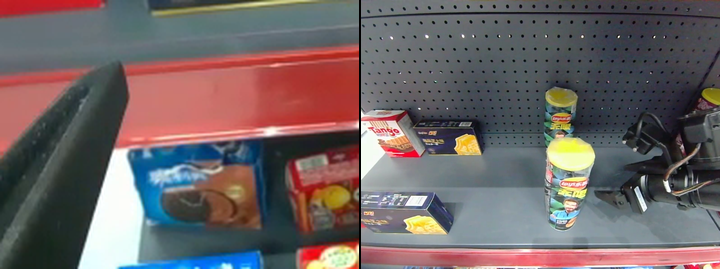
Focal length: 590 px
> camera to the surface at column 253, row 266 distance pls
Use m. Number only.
0.508
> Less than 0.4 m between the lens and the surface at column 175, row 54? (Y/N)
Y
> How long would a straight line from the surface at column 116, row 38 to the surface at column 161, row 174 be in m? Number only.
0.317
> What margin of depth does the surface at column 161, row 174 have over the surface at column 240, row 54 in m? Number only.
0.322
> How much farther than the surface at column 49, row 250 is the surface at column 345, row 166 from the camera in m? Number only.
0.433
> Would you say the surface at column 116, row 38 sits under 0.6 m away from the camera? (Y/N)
Y
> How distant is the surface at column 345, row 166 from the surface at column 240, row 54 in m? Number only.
0.312
